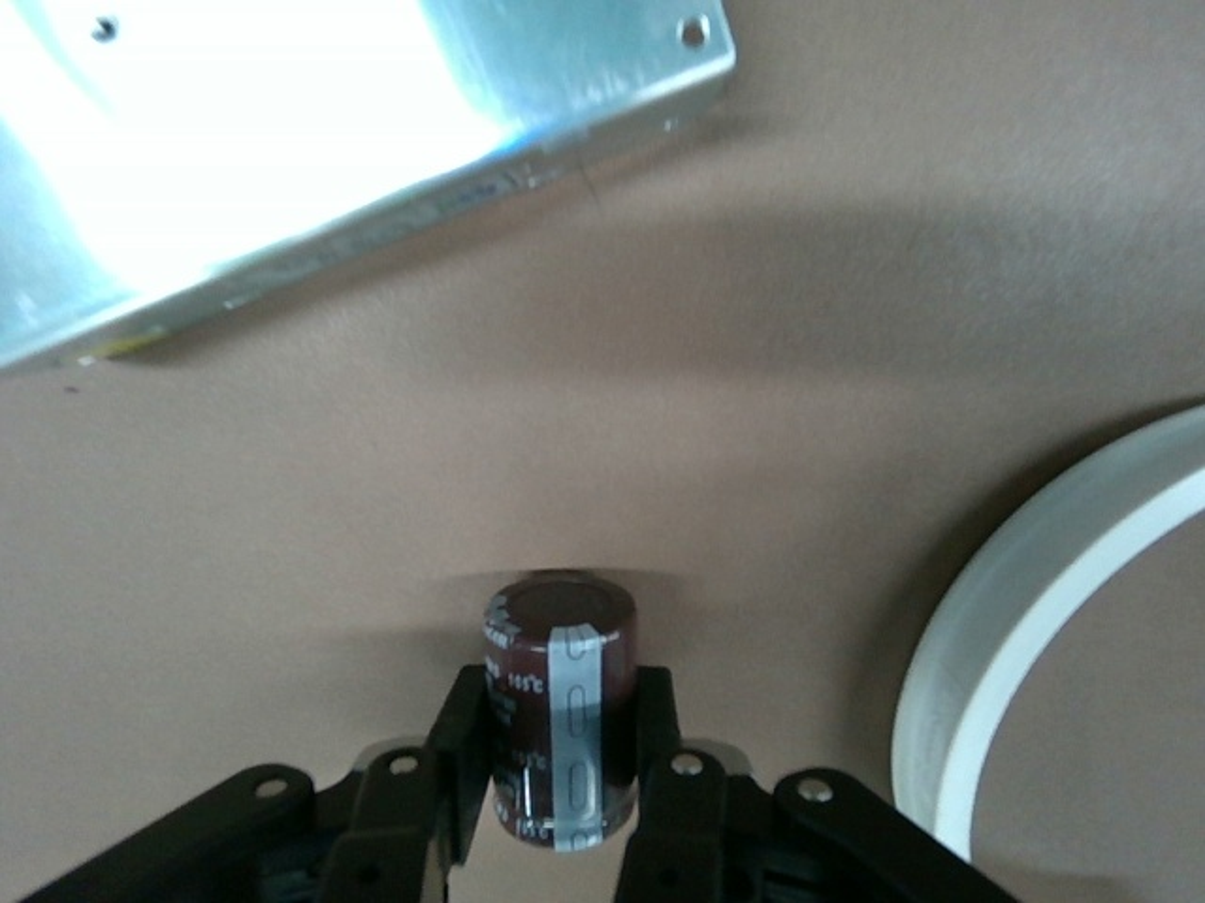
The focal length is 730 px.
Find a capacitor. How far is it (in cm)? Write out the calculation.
Pixel: (562, 625)
Opposite edges: (560, 572), (560, 849)
Size in the image = 849 - 572 = 277 px
Real size ≈ 5.4 cm
Distance from the camera = focal length * real size / size in the image = 730 * 5.4 / 277 = 14.2 cm
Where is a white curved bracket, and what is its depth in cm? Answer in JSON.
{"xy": [1140, 488], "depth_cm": 13.4}
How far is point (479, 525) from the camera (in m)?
0.16
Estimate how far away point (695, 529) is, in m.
0.16
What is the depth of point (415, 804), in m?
0.11
